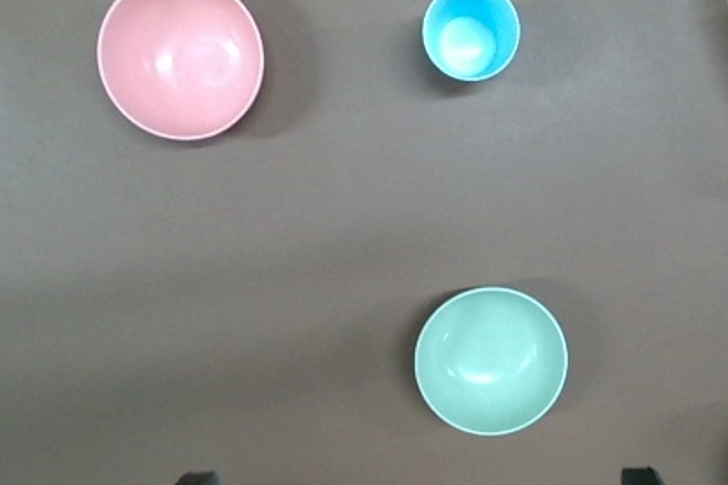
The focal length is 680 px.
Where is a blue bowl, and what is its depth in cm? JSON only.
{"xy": [470, 27], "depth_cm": 59.3}
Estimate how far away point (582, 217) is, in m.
0.64
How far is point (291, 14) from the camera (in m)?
0.60
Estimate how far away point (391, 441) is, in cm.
65.7
